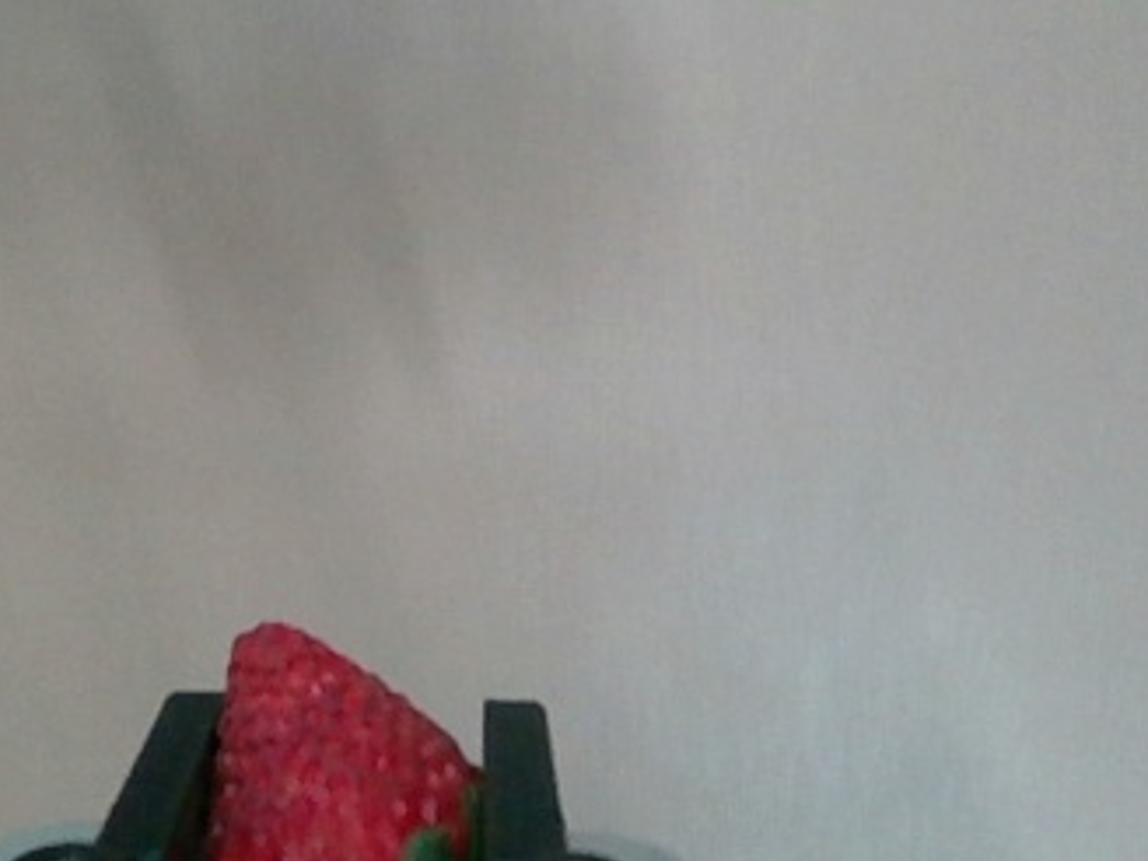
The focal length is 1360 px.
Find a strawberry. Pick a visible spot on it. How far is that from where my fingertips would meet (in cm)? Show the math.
Where the fingertips would meet: at (353, 829), depth ≈ 16.4 cm
Strawberry: at (330, 806), depth ≈ 13.2 cm
Ahead = object depth - fingertip depth = 13.2 - 16.4 = -3.2 cm
Right of the fingertips ≈ 0.0 cm
Down from the fingertips ≈ -1.5 cm
Distance = √(ahead² + right² + down²) = √((-3.2)² + 0.0² + (-1.5)²) = 3.5 cm
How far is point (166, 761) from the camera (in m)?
0.143
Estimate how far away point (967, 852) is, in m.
0.251
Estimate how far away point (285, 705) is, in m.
0.144
